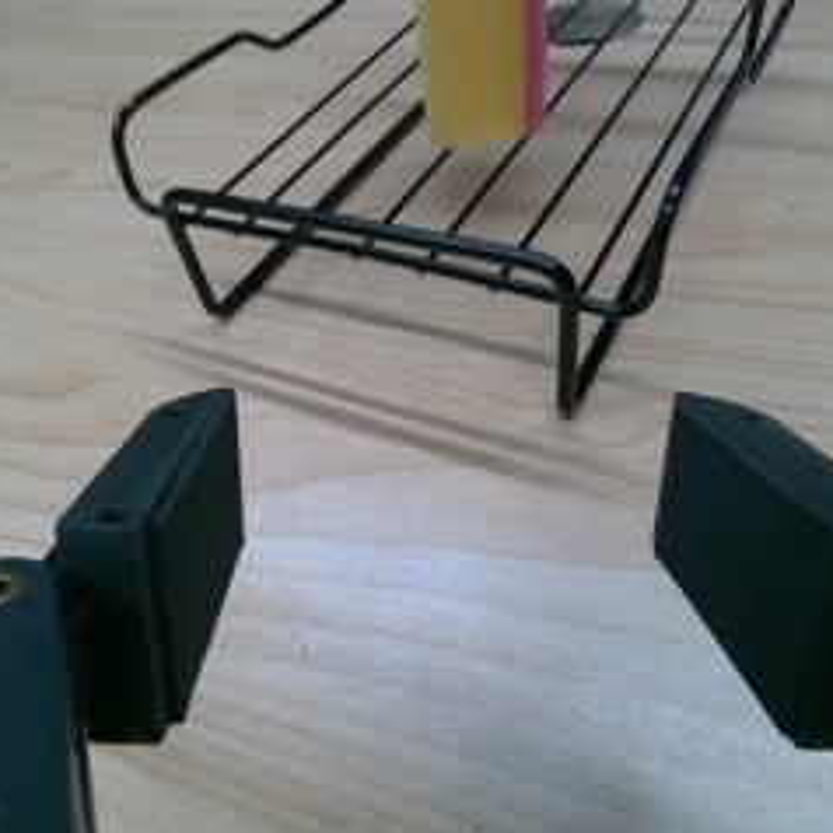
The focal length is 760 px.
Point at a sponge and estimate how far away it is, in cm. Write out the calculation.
Pixel: (484, 36)
Edge pixels: (421, 73), (544, 73)
Apparent size = 544 − 421 = 123 px
Actual size ≈ 3.0 cm
Depth = focal length × actual size ÷ apparent size = 760 × 3.0 ÷ 123 = 18.5 cm
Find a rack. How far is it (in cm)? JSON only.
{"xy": [670, 50], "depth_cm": 30.2}
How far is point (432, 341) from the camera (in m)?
0.21
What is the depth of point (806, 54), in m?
0.28
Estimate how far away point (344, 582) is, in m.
0.16
